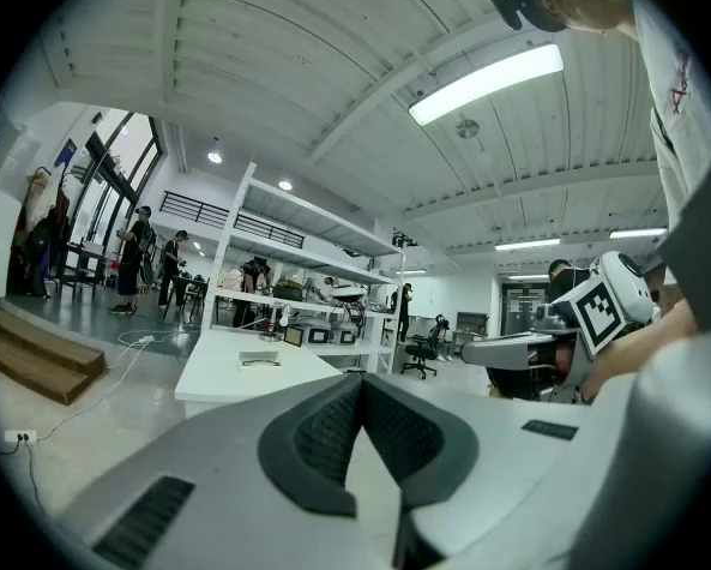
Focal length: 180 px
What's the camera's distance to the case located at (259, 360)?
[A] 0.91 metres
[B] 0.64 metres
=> B
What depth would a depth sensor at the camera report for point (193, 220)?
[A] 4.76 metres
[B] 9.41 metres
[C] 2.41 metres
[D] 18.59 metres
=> A
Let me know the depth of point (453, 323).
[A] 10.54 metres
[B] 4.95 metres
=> B
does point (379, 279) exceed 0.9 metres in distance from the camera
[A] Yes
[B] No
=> A
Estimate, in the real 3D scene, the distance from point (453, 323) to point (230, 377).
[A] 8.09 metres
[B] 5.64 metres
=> B
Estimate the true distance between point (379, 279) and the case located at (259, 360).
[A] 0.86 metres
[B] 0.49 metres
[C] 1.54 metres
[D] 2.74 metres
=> C
